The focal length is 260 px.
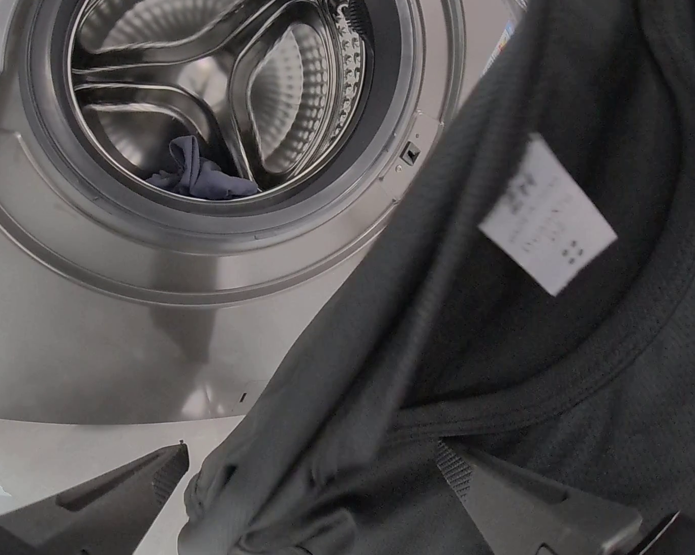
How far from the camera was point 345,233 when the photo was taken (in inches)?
11.91

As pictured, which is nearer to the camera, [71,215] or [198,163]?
[71,215]

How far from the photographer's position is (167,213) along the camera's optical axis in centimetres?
18.1

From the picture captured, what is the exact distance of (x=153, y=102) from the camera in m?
0.31

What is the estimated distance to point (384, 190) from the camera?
29.6 centimetres

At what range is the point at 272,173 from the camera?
19.86 inches

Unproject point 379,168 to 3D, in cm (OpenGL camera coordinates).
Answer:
(3.5, 11.5, -27.5)

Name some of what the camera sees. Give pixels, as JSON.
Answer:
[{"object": "long dark grey knit garment", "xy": [430, 351]}]

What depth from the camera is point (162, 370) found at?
244 mm

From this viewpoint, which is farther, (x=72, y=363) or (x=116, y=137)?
(x=116, y=137)

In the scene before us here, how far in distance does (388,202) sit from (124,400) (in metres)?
0.41

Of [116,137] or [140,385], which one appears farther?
[116,137]

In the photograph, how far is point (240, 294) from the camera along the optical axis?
26.1cm

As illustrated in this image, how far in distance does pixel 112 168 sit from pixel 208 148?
26.0cm

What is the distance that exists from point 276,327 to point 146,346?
0.15 m

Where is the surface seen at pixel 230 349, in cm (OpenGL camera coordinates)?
(-14.0, -8.5, -28.7)

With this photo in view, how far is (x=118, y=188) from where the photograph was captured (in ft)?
0.49

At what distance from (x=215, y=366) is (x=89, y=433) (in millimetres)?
210
